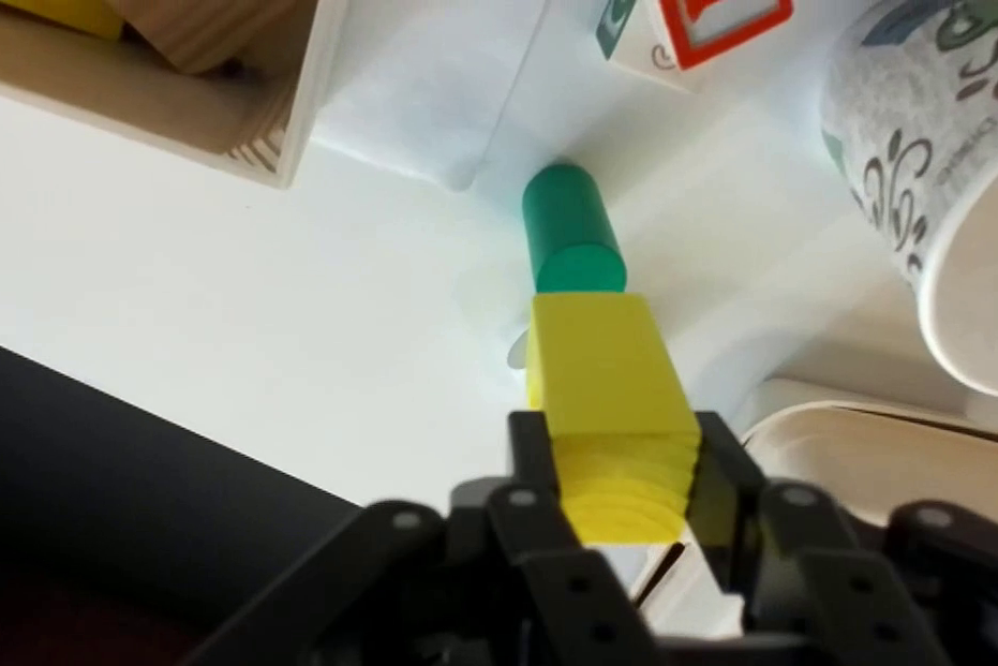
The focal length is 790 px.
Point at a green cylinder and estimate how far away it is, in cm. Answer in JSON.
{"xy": [574, 248], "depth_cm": 23.4}
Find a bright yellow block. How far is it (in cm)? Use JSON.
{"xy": [607, 395], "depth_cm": 16.4}
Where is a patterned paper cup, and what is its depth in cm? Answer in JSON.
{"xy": [988, 89], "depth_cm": 18.2}
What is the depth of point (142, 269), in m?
0.30
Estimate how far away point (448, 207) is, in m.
0.29
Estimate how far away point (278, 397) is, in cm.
34.7
